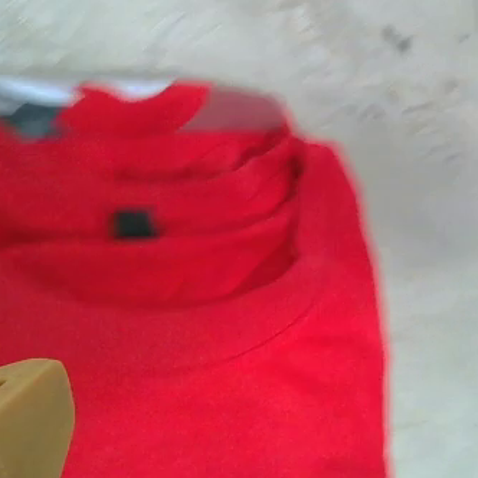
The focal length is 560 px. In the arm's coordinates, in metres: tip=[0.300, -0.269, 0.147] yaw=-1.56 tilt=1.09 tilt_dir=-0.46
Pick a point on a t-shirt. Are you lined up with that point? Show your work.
T-shirt: at (164, 254)
Spot straight below the gripper: (81, 405)
Gap right in the image ≈ 0.022 m
Gap up in the image ≈ 0.049 m
Image right, in the arm's axes = (cos(yaw), sin(yaw)) = (cos(-1.56), sin(-1.56)) = (0.011, -1.000)
Image up, in the arm's axes = (-sin(yaw), cos(yaw)) = (1.000, 0.011)
Move = gap right × image right + gap up × image up = 0.022 × (0.011, -1.000) + 0.049 × (1.000, 0.011) = (0.049, -0.021) m
New position = tip + move = (0.300, -0.269) + (0.049, -0.021) = (0.349, -0.290) m
Distance to move = √(0.049² + (-0.021)²) = 0.053 m
Lined up (within 0.02 m)? 0.053 ≥ 0.02, so no
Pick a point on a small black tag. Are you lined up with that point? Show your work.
Small black tag: at (130, 222)
Spot straight below the gripper: (81, 405)
Gap right in the image ≈ 0.009 m
Gap up in the image ≈ 0.058 m
Image right, in the arm's axes = (cos(yaw), sin(yaw)) = (cos(-1.56), sin(-1.56)) = (0.011, -1.000)
Image up, in the arm's axes = (-sin(yaw), cos(yaw)) = (1.000, 0.011)
Move = gap right × image right + gap up × image up = 0.009 × (0.011, -1.000) + 0.058 × (1.000, 0.011) = (0.058, -0.008) m
New position = tip + move = (0.300, -0.269) + (0.058, -0.008) = (0.358, -0.277) m
Distance to move = √(0.058² + (-0.008)²) = 0.059 m
Lined up (within 0.02 m)? 0.059 ≥ 0.02, so no
